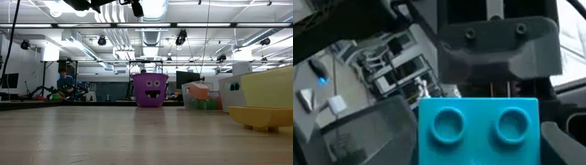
(1) Estimate the camera's range to the teal two-by-two studded block at pixel column 476, row 160. No need to be exact.
Solution: Around 0.09 metres.
(2) Tell me which of the point at column 363, row 12 and the point at column 388, row 66 sits nearer to the lens.
Solution: The point at column 363, row 12.
(3) Report the depth value at the point at column 448, row 52. No need to be exact.
Solution: Around 0.17 metres.
(4) Which lies at the greater depth: the point at column 328, row 118 or the point at column 523, row 54?
Solution: The point at column 328, row 118.
(5) How far is the point at column 386, row 153 from me, looking through this camera? No need to be exact.
Solution: Around 0.09 metres.
